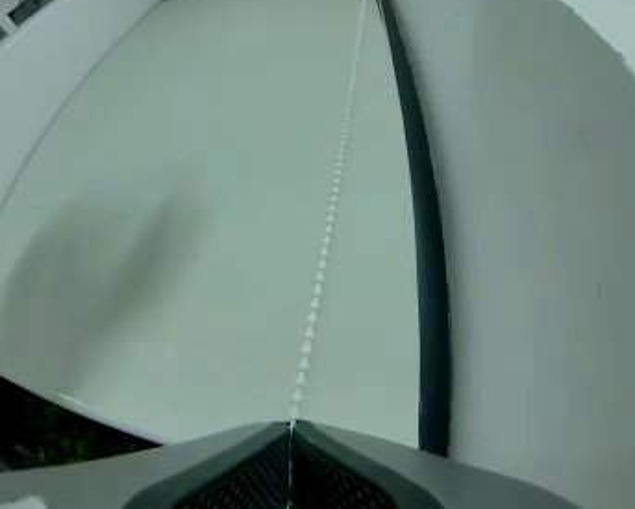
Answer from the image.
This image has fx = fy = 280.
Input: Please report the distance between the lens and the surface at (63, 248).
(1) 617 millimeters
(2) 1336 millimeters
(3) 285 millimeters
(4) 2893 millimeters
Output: (3)
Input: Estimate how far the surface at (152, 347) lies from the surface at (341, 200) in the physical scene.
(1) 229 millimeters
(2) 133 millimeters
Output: (1)
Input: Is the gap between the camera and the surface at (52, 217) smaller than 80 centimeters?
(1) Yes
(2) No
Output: (1)
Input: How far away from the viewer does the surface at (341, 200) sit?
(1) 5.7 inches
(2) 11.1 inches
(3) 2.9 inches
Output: (2)
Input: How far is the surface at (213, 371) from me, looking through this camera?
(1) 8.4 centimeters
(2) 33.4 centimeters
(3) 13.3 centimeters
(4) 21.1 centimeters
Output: (4)
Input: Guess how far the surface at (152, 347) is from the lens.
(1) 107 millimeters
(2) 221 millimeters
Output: (2)
